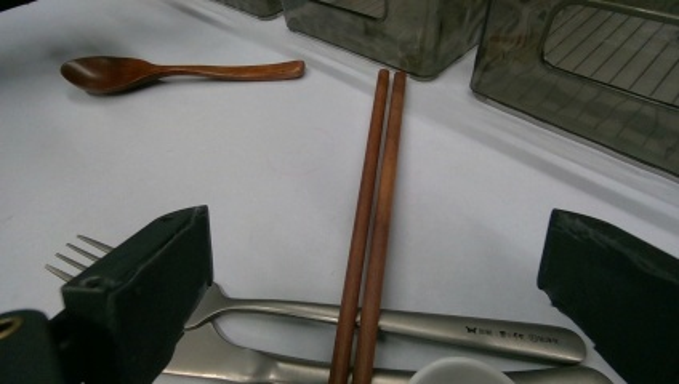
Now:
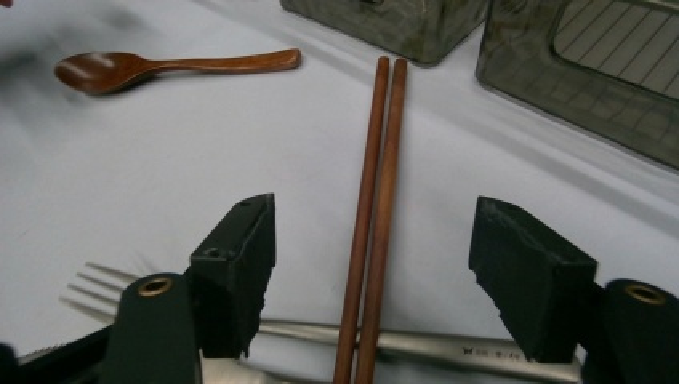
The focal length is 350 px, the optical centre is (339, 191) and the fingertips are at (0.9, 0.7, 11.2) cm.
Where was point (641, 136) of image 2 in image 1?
[625, 141]
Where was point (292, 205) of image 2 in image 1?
[291, 195]
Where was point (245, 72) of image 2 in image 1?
[250, 80]
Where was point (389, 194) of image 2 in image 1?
[390, 185]
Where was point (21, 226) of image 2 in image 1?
[7, 209]
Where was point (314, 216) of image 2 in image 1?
[314, 206]
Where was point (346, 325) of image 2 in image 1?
[346, 306]
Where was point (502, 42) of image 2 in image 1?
[495, 57]
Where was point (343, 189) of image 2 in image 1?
[344, 181]
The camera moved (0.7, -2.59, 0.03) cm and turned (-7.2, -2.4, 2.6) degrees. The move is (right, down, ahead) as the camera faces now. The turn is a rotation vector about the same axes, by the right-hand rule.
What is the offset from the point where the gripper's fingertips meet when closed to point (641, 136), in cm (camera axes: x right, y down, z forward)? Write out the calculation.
In image 1: (625, 141)
Lens distortion: small
With the camera's turn undone = (625, 141) rotated by (7.2, 2.4, -2.6) degrees = (656, 78)
Parallax in y = 78 - 136 = -58 px
Pixels from centre = 78 - 191 = -113 px
Depth = (focal length * move down - pixels from centre * move ahead) / parallax = (350 * (-2.59) - (-113) * 0.03) / (-58) = (-906.5 - (-3.39)) / (-58) = -903.11 / (-58) = 15.6 cm
Right of the camera = (x - centre x) * depth / focal length = (641 - 339) * 15.6 / 350 = 13.5 cm
Down from the camera = (y - centre y) * depth / focal length = (136 - 191) * 15.6 / 350 = -2.5 cm
Offset = (right, down, depth) - fingertips = (13.5, -2.5, 15.6) - (0.9, 0.7, 11.2) = (12.6, -3.2, 4.4) cm
Between the fingers? no
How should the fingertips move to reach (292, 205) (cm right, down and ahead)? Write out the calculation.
In image 1: (291, 195)
Lens distortion: small
With the camera's turn undone = (291, 195) rotated by (7.2, 2.4, -2.6) degrees = (305, 153)
Parallax in y = 153 - 205 = -52 px
Pixels from centre = 153 - 191 = -38 px
Depth = (focal length * move down - pixels from centre * move ahead) / parallax = (350 * (-2.59) - (-38) * 0.03) / (-52) = (-906.5 - (-1.14)) / (-52) = -905.36 / (-52) = 17.4 cm
Right of the camera = (x - centre x) * depth / focal length = (292 - 339) * 17.4 / 350 = -2.3 cm
Down from the camera = (y - centre y) * depth / focal length = (205 - 191) * 17.4 / 350 = 0.7 cm
Offset = (right, down, depth) - fingertips = (-2.3, 0.7, 17.4) - (0.9, 0.7, 11.2) = (-3.2, 0.0, 6.2) cm
Between the fingers? no
